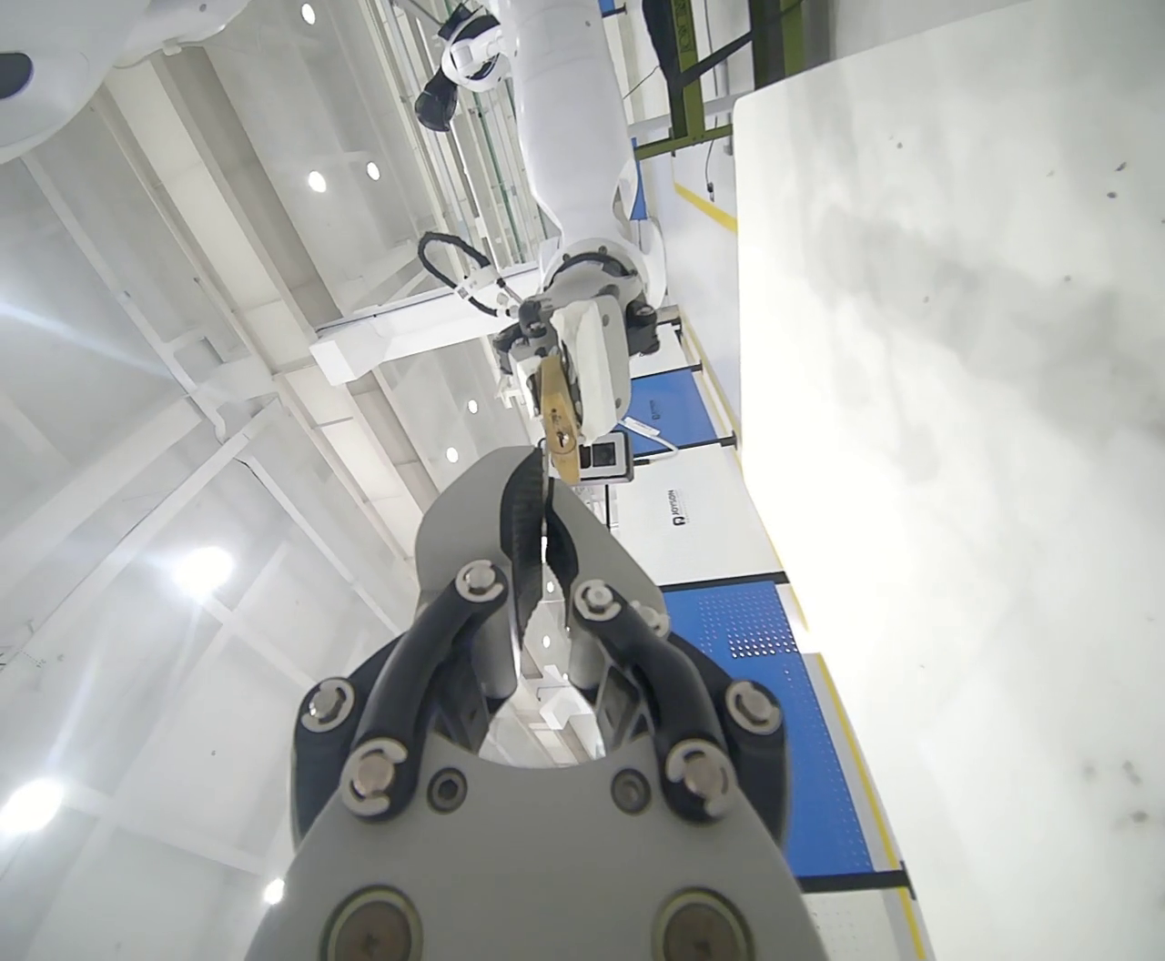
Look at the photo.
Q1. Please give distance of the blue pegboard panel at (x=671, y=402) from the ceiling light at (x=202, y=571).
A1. 3891 millimeters

